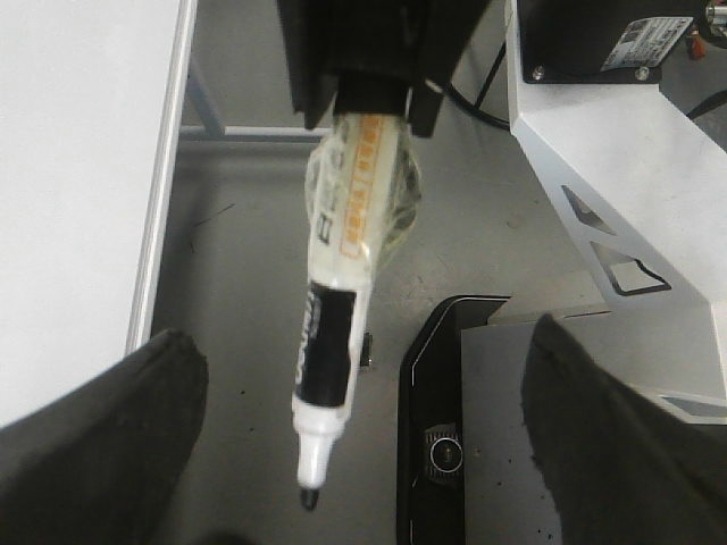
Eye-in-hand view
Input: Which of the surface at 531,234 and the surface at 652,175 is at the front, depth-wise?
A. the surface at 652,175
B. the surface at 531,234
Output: A
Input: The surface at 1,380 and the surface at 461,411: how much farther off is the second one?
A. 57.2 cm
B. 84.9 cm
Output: A
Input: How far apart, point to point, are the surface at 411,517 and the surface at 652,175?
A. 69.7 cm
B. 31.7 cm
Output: A
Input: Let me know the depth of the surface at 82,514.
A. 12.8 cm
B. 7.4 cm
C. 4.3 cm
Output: B
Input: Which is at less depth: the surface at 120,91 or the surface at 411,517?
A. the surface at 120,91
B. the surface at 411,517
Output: A
